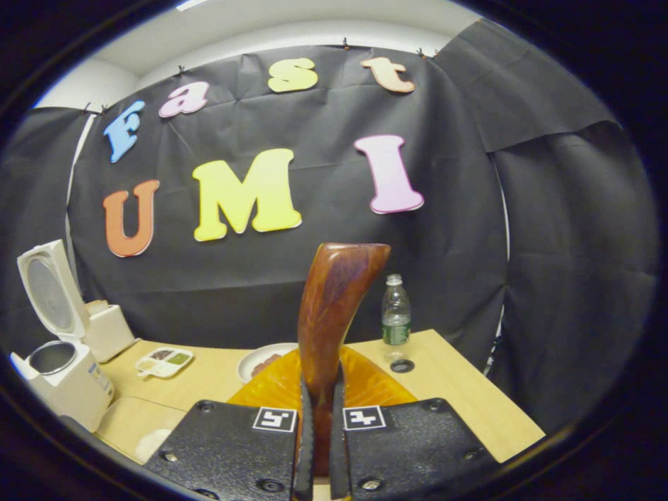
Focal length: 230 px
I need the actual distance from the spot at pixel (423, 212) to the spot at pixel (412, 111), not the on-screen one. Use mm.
463 mm
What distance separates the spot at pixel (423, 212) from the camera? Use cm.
70.0 cm
